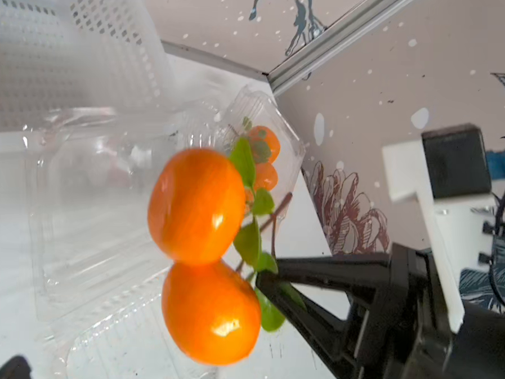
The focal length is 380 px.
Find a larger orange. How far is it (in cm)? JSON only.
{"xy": [211, 311], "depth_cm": 20.4}
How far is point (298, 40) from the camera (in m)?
0.808
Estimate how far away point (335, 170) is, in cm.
79.5
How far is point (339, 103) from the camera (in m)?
0.798
